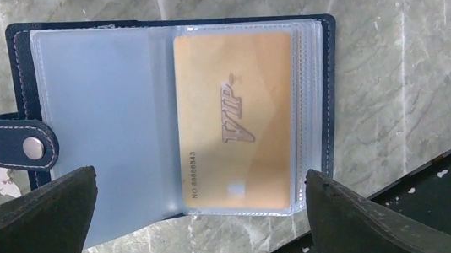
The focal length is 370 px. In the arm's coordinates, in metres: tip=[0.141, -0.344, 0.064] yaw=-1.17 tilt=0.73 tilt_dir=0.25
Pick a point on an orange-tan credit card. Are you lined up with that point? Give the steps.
Orange-tan credit card: pixel (234, 67)
Where the gripper would land, going straight down: (193, 156)
Offset right in the image: about 0.018 m
Offset up in the image: about 0.043 m
Image right, in the arm's axes = (cos(yaw), sin(yaw)) = (cos(-1.17), sin(-1.17)) = (0.390, -0.921)
Image up, in the arm's axes = (-sin(yaw), cos(yaw)) = (0.921, 0.390)
Move = offset right * image right + offset up * image up = 0.018 * (0.390, -0.921) + 0.043 * (0.921, 0.390) = (0.047, 0.000) m
Target = tip + move = (0.141, -0.344) + (0.047, 0.000) = (0.188, -0.344) m
Length of the move = sqrt(0.047^2 + 0.000^2) = 0.047 m
Lined up (within 0.02 m)? 0.047 >= 0.02, so no
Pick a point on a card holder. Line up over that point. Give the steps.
Card holder: pixel (184, 104)
Where the gripper would land, going straight down: (193, 156)
Offset right in the image: about -0.004 m
Offset up in the image: about 0.026 m
Image right, in the arm's axes = (cos(yaw), sin(yaw)) = (cos(-1.17), sin(-1.17)) = (0.390, -0.921)
Image up, in the arm's axes = (-sin(yaw), cos(yaw)) = (0.921, 0.390)
Move = offset right * image right + offset up * image up = -0.004 * (0.390, -0.921) + 0.026 * (0.921, 0.390) = (0.022, 0.014) m
Target = tip + move = (0.141, -0.344) + (0.022, 0.014) = (0.163, -0.330) m
Length of the move = sqrt(0.022^2 + 0.014^2) = 0.026 m
Already lined up (within 0.02 m)? 0.026 >= 0.02, so no
